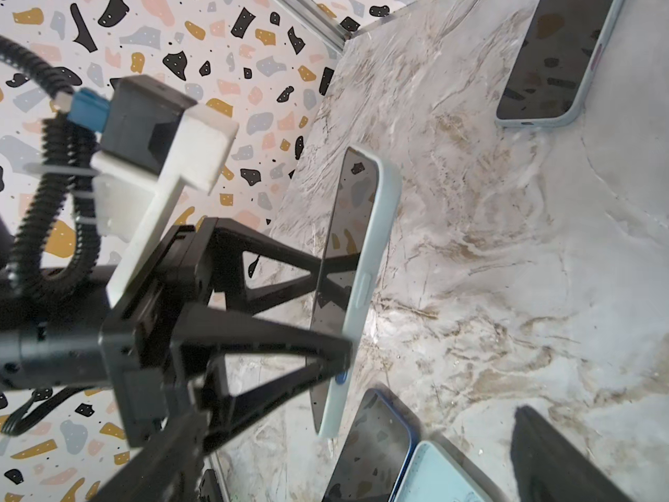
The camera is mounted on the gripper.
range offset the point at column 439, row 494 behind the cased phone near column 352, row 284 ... 3.8 inches.
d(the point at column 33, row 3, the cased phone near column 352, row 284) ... 26.4 inches.
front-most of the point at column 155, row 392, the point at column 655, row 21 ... The point at column 155, row 392.
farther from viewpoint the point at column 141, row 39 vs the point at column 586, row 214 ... The point at column 141, row 39.
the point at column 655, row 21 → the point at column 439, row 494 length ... 14.2 inches.
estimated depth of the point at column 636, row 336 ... 7.7 inches.
